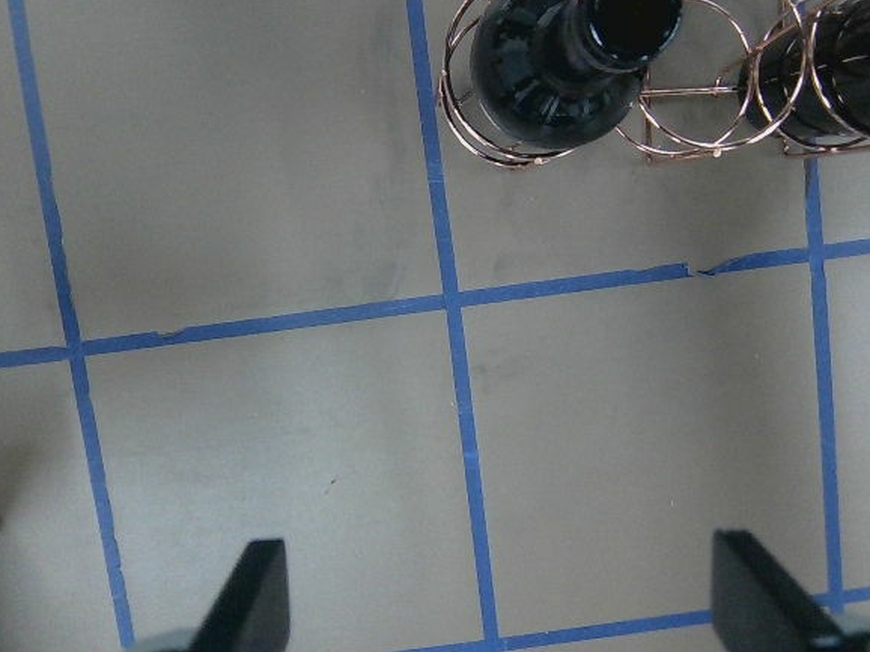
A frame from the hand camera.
1. Tell me how much farther the gripper must advance to line up with the near-black wine bottle seen at (x=568, y=39). Round it.
6cm
2. As seen by the hand camera, should the hand move up or down to line up on the near-black wine bottle seen at (x=568, y=39)?
up
3. Say whether the arm needs to shift left or right to align with the near-black wine bottle seen at (x=568, y=39).
right
